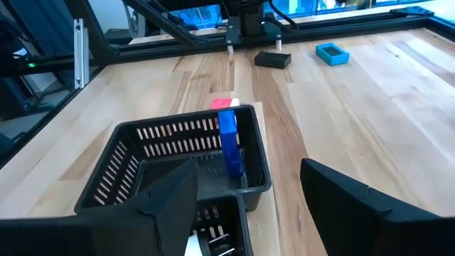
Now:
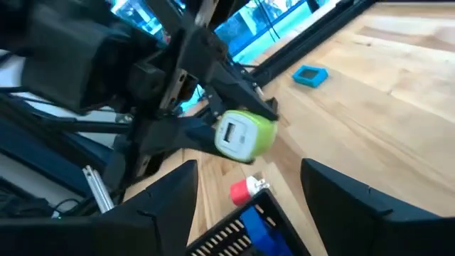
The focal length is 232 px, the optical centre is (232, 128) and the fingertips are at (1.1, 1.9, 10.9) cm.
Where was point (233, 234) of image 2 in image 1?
[200, 130]
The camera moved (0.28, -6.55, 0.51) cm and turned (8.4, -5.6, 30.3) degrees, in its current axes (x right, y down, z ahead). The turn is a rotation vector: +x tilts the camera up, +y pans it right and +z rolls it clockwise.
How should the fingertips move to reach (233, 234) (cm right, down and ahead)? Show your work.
In image 1: (200, 130)
Lens distortion: small
With the camera's turn undone = (200, 130) rotated by (-8.4, 5.6, -30.3) degrees = (236, 173)
Disparity in y = 173 − 234 = -61 px
Pixels from centre = 173 − 128 = 45 px
Depth = (focal length × move down − pixels from centre × move ahead) / disparity = (232 × (-6.55) − 45 × 0.51) / (-61) = (-1519.6 − 22.95) / (-61) = -1542.55 / (-61) = 25.3 cm
Right of the camera ≈ 0.2 cm
Down from the camera ≈ 11.7 cm
Offset = (right, down, depth) − fingertips = (0.2, 11.7, 25.3) − (1.1, 1.9, 10.9) = (-0.9, 9.8, 14.4) cm
Between the fingers? no
